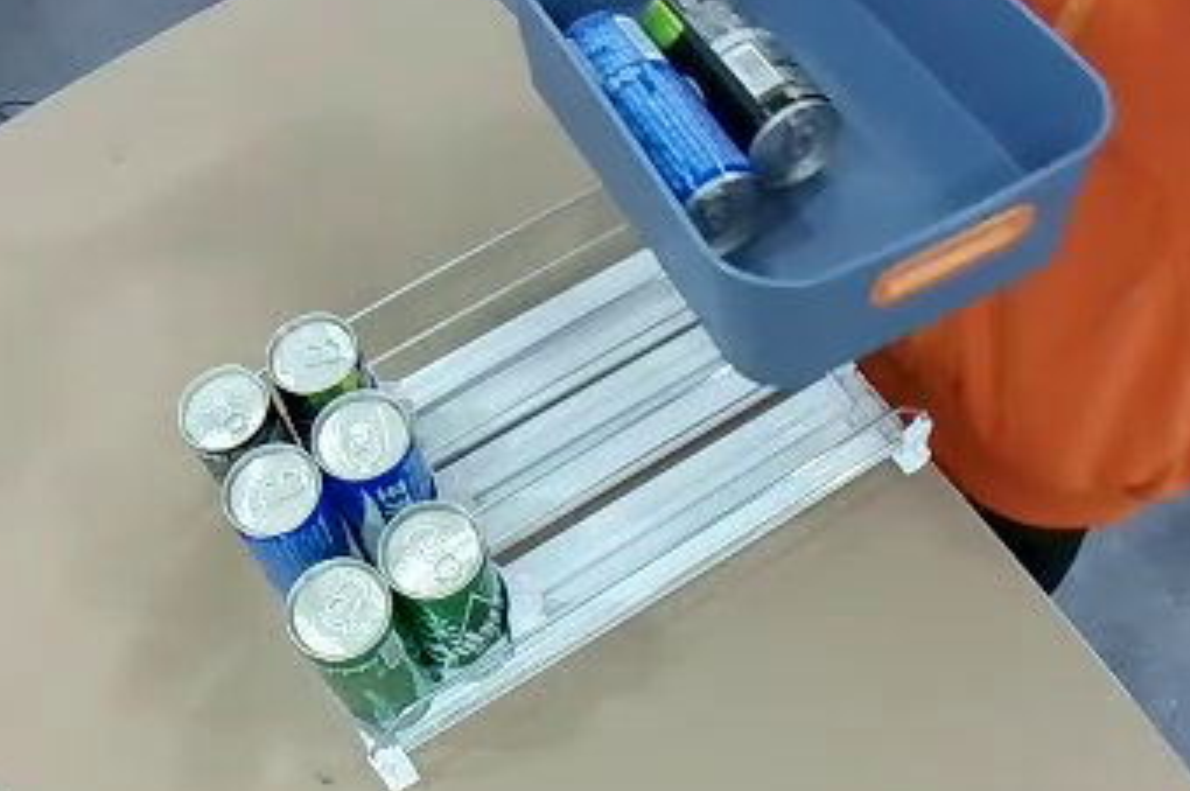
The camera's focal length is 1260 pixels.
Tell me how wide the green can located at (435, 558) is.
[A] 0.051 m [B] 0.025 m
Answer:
[A]
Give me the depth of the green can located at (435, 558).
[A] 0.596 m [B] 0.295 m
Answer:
[A]
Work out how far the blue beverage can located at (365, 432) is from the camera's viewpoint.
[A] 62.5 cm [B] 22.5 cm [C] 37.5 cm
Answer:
[A]
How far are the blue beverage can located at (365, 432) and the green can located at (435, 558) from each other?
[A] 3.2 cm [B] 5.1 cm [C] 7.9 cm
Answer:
[C]
